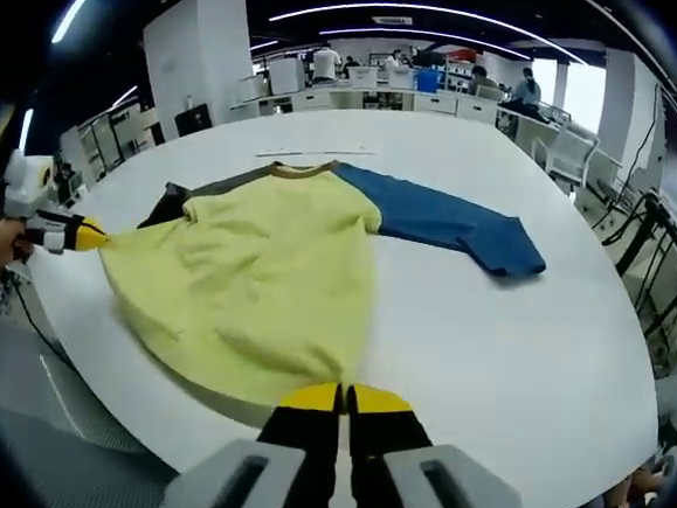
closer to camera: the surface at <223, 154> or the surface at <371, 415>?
surface at <371, 415>
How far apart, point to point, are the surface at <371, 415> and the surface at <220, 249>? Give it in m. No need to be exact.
0.24
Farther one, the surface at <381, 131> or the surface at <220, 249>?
surface at <381, 131>
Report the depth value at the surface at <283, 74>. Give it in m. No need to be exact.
1.93
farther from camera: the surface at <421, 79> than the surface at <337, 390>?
Yep
